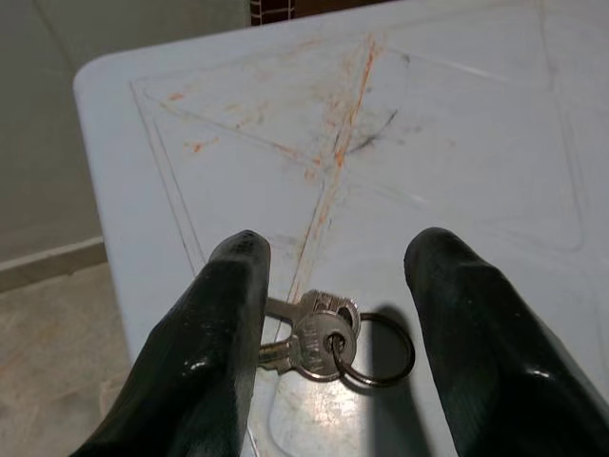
Q: What's the range from the camera to the point at <473, 57>?
A: 228mm.
Q: Say the depth of the pale blue table at <456, 143>.
A: 183mm.
Q: Depth reading at the point at <25, 367>?
A: 803mm.
